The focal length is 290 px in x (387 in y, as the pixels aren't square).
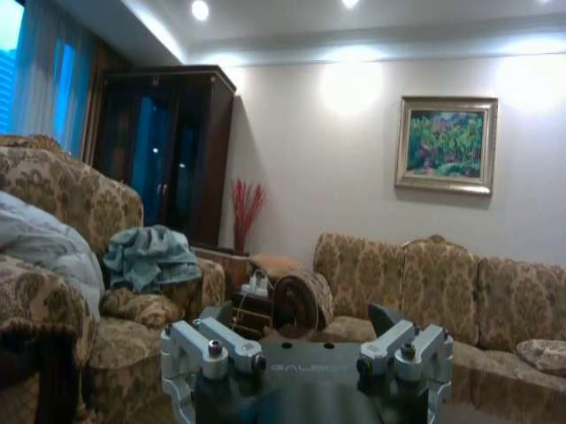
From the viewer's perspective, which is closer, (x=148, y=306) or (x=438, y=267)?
(x=148, y=306)

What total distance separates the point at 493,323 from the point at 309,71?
242.0 cm

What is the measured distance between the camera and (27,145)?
1402mm

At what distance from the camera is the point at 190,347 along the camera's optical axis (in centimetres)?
14.2

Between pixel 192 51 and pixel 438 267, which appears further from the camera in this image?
pixel 192 51

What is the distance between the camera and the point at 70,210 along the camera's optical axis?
4.712ft

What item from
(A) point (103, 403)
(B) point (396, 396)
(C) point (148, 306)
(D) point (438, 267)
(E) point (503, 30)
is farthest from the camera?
(E) point (503, 30)

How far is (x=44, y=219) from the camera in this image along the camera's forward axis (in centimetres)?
110.7

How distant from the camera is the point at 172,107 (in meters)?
3.153

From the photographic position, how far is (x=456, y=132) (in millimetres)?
2624

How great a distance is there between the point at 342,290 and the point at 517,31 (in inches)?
92.02

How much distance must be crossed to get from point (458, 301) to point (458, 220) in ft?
2.060

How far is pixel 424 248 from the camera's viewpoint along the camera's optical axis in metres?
2.389

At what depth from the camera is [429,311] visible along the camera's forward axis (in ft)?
7.306

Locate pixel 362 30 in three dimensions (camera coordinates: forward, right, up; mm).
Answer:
(2961, 783, 1425)

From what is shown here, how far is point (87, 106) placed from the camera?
343.1 cm

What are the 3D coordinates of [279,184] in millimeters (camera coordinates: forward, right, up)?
(3119, -71, 244)

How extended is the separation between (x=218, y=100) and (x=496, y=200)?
2758 millimetres

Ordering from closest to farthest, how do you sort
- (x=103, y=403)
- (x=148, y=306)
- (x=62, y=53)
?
(x=103, y=403)
(x=148, y=306)
(x=62, y=53)

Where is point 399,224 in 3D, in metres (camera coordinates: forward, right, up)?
(2.705, 1.065, -0.076)

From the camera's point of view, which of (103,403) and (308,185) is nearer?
(103,403)

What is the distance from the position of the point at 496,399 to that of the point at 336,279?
1.550m

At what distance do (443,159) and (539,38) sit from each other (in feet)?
3.604
